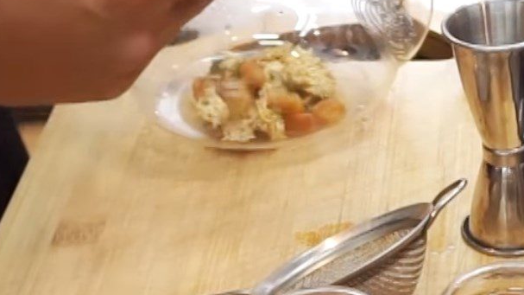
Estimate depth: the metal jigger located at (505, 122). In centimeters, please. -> 82.8cm
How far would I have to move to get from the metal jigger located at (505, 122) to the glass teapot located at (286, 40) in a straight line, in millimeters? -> 138mm
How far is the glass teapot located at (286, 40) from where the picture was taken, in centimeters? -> 92.5cm
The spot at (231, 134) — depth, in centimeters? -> 90.2cm
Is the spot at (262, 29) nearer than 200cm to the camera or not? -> Yes
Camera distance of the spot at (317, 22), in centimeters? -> 92.9cm
